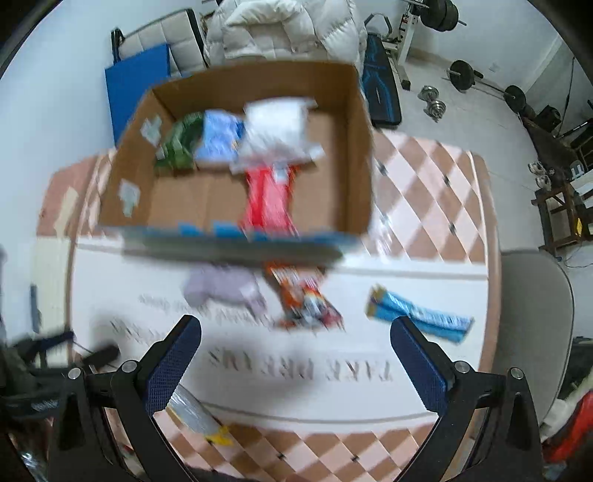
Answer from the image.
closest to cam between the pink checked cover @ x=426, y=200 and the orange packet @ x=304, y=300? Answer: the orange packet
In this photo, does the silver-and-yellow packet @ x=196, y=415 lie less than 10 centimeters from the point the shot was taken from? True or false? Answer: false
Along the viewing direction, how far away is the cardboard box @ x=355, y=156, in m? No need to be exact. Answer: approximately 0.26 meters
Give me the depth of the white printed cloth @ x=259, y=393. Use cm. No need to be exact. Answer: approximately 27 centimeters
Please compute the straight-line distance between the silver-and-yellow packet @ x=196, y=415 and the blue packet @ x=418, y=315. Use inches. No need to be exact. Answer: approximately 14 inches
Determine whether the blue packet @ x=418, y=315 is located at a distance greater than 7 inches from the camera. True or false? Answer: true
